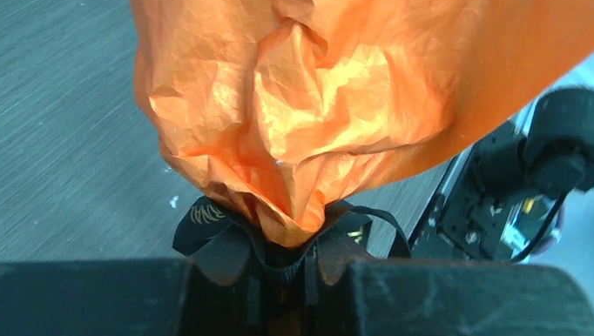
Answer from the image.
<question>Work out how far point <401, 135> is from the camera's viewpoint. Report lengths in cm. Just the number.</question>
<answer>9.1</answer>
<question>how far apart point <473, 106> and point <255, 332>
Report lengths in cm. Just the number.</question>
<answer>7.5</answer>
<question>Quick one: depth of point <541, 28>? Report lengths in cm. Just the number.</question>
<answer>8.4</answer>
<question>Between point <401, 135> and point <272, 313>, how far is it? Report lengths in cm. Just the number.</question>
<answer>5.4</answer>
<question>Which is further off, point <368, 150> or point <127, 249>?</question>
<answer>point <127, 249></answer>
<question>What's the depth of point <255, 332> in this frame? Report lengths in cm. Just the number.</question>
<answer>7.8</answer>
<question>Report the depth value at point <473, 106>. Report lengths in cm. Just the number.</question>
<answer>9.7</answer>
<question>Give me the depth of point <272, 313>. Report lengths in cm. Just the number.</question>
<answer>9.4</answer>
